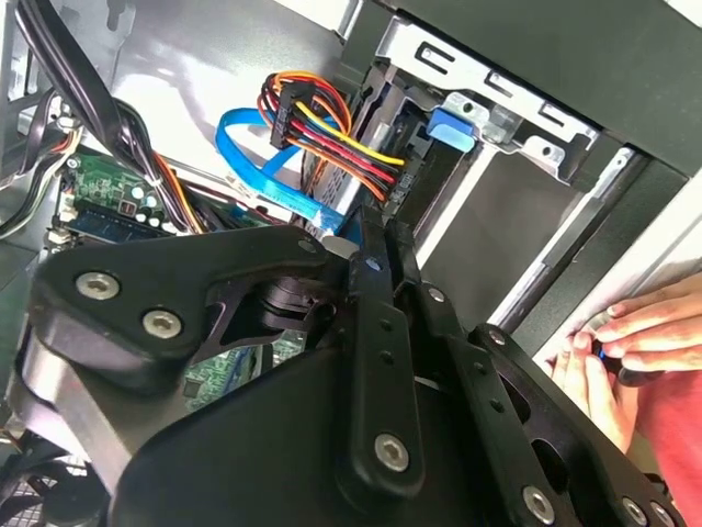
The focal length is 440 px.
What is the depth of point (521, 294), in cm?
18.3
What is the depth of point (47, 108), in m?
0.202
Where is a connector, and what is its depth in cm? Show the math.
Pixel: (296, 92)
Edge pixels: (281, 148), (300, 83)
Size in the image = √((300 − 281)² + (148 − 83)²) = 68 px
Real size ≈ 2.4 cm
Depth = focal length × real size ÷ size in the image = 440 × 2.4 ÷ 68 = 15.5 cm
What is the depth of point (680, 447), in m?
0.558
